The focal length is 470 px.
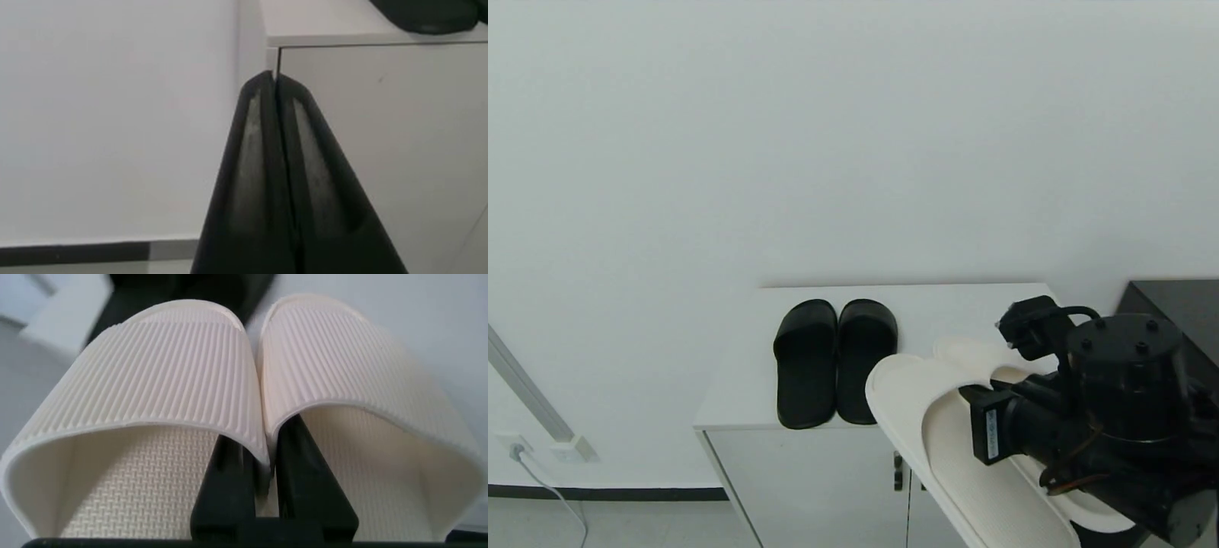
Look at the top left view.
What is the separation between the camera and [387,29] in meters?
0.302

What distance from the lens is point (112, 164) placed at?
712mm

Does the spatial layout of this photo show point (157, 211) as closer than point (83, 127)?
No

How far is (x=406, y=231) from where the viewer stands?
0.472 m

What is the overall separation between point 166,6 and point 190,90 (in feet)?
0.417

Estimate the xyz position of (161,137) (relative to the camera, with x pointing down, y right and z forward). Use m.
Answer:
(-0.001, -0.120, 0.679)

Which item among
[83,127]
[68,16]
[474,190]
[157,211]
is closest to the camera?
[474,190]

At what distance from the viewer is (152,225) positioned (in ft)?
2.719

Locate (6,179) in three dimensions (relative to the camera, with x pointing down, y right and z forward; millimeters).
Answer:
(65, -363, 716)

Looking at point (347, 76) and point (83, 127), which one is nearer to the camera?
point (347, 76)

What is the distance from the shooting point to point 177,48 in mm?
579

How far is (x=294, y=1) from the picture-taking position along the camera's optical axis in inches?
12.77

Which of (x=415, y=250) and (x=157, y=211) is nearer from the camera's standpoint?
(x=415, y=250)

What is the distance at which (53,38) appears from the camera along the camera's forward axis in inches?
21.86

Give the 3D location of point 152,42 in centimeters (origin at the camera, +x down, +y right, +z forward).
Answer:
(-11.7, -11.4, 57.0)

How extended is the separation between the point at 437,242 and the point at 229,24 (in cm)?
33.3

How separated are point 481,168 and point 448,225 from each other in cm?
8.5

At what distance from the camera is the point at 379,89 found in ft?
1.087

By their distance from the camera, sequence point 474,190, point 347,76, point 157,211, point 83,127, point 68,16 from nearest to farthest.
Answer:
point 347,76 → point 474,190 → point 68,16 → point 83,127 → point 157,211

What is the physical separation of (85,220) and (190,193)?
0.189 m

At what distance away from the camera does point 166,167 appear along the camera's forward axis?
0.724 meters

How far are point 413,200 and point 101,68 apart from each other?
0.397 meters

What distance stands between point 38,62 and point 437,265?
52.5cm
